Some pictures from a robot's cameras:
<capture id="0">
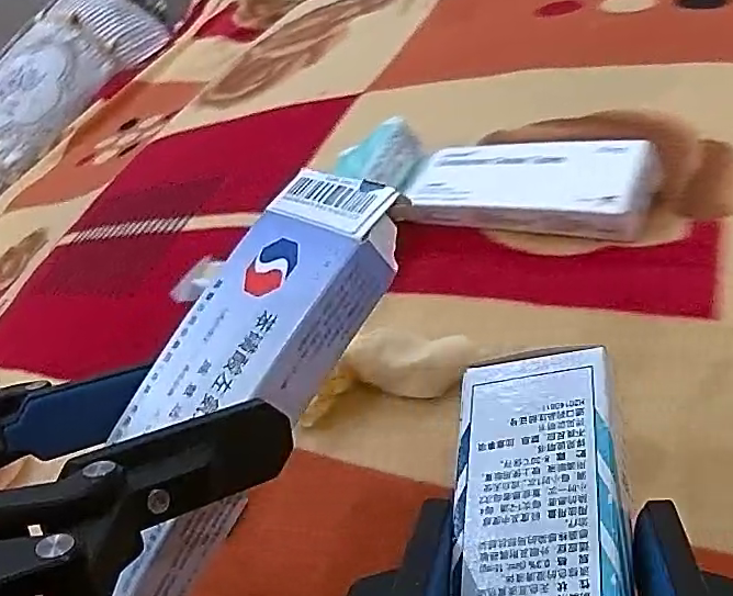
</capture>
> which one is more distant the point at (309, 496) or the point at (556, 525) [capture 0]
the point at (309, 496)
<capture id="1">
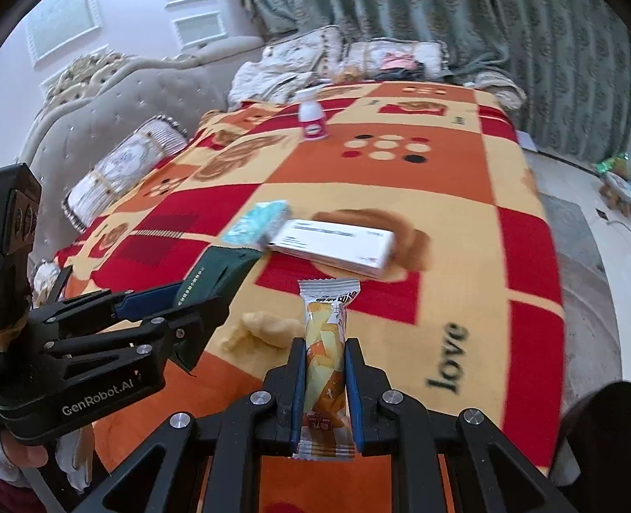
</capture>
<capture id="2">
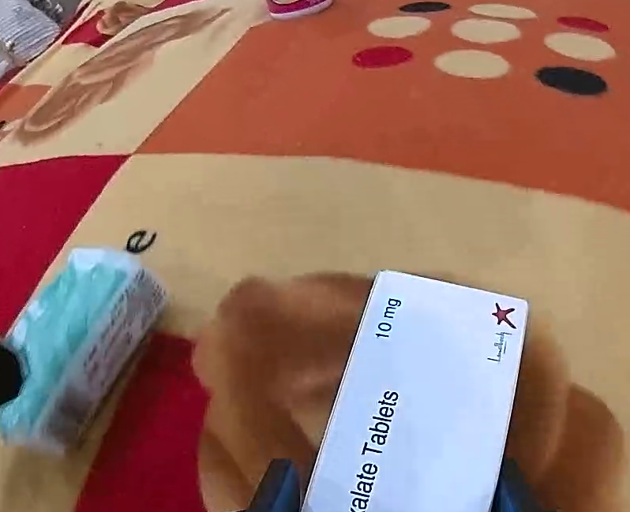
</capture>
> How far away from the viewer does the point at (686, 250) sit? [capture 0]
around 9.4 inches
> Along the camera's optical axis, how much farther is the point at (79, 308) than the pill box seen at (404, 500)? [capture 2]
around 2.4 inches
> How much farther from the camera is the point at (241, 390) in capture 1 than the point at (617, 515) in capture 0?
3.5 inches
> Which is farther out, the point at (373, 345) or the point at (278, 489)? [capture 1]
the point at (373, 345)
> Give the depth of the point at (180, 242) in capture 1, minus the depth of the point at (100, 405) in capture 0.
7.0 inches
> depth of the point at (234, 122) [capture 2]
around 9.8 inches
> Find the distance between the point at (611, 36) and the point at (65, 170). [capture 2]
around 13.5 inches
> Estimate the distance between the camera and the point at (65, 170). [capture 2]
around 11.3 inches
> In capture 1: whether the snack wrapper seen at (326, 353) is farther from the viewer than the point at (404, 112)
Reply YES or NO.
NO
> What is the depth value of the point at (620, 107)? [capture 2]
around 7.3 inches
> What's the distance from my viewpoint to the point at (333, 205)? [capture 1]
around 12.4 inches
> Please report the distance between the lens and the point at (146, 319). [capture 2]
around 6.4 inches
